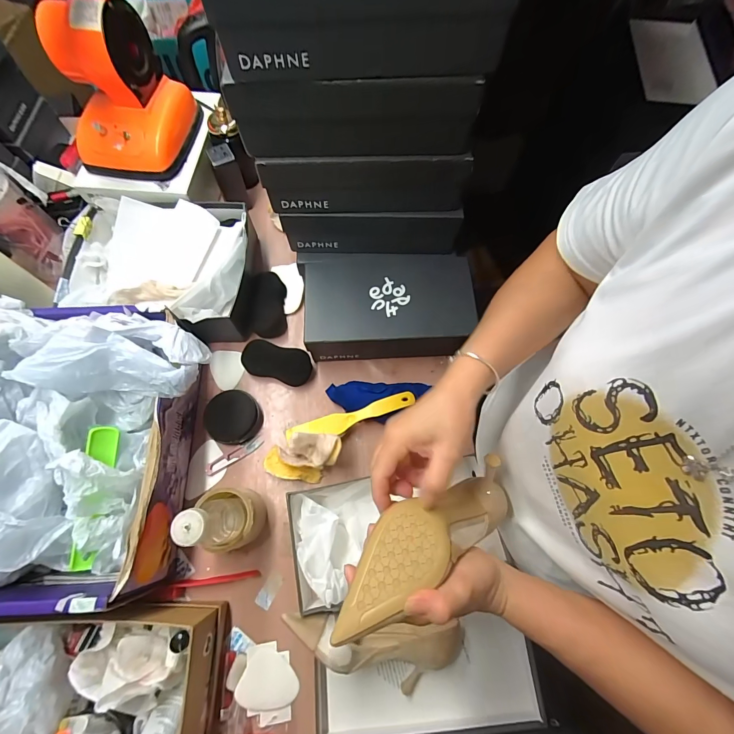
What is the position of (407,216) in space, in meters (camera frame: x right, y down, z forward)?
(0.065, -0.241, 0.568)

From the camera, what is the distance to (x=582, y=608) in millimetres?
300

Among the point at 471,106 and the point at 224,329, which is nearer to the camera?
the point at 471,106

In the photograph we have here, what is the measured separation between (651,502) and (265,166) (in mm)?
544

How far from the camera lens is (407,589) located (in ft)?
0.897

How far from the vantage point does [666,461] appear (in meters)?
0.216

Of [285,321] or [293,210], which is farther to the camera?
[285,321]

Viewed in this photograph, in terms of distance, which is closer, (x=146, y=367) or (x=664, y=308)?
(x=664, y=308)

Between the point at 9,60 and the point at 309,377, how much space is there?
87.6 centimetres

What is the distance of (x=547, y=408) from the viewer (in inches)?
11.74

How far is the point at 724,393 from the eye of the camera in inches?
7.17

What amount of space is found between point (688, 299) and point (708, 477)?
0.329ft

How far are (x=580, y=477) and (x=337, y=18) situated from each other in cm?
46.7

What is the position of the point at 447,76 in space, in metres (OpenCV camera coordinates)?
(0.090, -0.324, 0.395)

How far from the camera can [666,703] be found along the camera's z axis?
0.257 meters

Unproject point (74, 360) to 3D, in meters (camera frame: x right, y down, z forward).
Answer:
(-0.356, -0.008, 0.431)

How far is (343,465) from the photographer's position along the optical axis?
0.634 m

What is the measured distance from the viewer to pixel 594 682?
283mm

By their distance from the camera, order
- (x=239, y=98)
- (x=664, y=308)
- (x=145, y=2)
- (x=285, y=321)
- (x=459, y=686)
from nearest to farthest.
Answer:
(x=664, y=308) < (x=239, y=98) < (x=459, y=686) < (x=285, y=321) < (x=145, y=2)

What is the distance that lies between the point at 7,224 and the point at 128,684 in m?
0.737

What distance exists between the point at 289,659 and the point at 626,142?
4.735 ft

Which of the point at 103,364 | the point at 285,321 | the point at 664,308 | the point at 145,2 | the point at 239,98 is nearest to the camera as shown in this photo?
the point at 664,308

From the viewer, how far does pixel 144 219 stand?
2.188 feet
